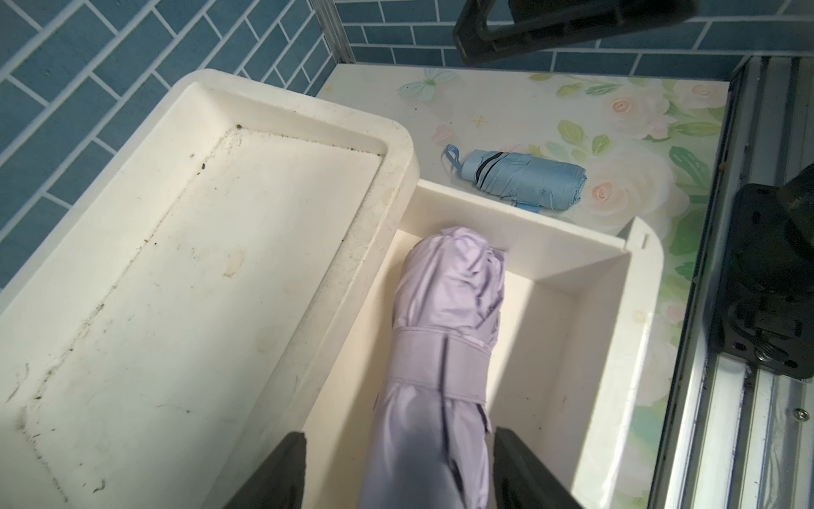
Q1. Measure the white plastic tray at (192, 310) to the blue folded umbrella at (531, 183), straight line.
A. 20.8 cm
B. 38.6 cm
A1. B

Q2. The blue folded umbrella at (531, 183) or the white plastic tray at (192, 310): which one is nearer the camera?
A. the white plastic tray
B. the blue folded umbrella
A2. A

